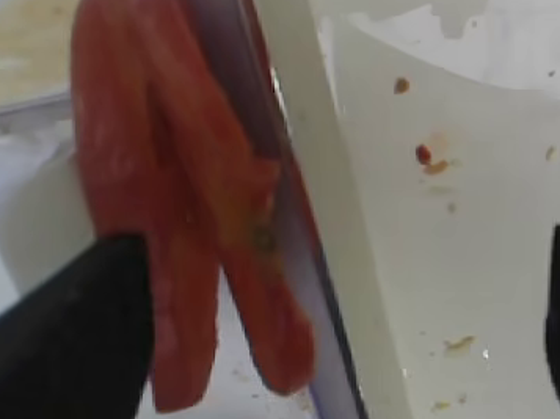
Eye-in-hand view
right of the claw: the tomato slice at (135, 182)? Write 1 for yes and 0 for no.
0

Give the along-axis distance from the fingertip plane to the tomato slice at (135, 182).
1.2 inches.

